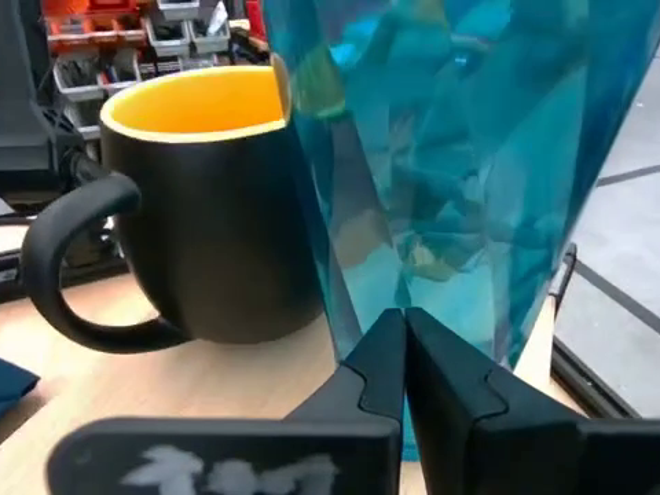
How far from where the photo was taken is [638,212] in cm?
197.9

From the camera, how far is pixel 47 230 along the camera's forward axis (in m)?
0.144

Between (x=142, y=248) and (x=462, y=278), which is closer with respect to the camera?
(x=462, y=278)

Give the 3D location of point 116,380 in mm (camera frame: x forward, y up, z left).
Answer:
(205, -60, 96)

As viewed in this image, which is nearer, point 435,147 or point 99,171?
point 435,147

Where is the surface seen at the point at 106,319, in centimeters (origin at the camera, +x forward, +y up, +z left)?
(45.1, -7.1, 22.0)

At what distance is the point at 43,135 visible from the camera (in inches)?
16.48

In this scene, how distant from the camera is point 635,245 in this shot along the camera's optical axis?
1.773 metres

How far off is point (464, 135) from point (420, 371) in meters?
0.048

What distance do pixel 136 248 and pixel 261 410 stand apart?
0.270 ft

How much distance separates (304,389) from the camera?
193mm

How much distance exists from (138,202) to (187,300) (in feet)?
0.146

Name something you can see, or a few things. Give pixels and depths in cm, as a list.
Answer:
- teal tumbler (466, 165): 9.3 cm

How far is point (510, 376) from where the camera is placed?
0.223 ft

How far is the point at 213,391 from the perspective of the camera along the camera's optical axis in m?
0.196

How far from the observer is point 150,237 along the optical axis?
16.9 centimetres

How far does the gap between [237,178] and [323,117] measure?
6.6cm

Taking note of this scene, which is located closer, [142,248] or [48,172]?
[142,248]
